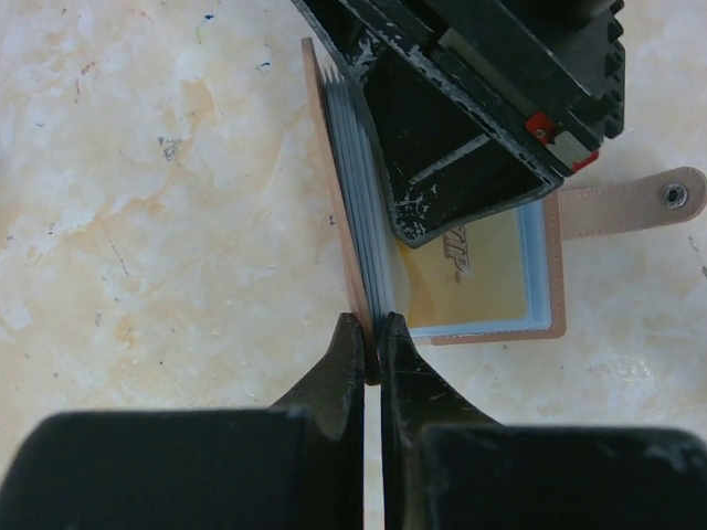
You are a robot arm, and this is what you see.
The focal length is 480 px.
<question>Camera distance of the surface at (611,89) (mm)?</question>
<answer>Its depth is about 108 millimeters.</answer>
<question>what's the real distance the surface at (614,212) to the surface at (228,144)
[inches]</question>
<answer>That's roughly 6.8 inches.</answer>
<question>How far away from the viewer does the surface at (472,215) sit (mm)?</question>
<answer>157 millimeters from the camera.</answer>
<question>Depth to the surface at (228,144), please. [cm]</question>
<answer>22.0 centimeters from the camera.</answer>
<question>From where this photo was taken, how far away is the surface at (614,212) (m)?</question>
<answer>Estimated at 0.194 meters.</answer>
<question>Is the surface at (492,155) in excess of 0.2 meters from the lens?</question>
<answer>no</answer>
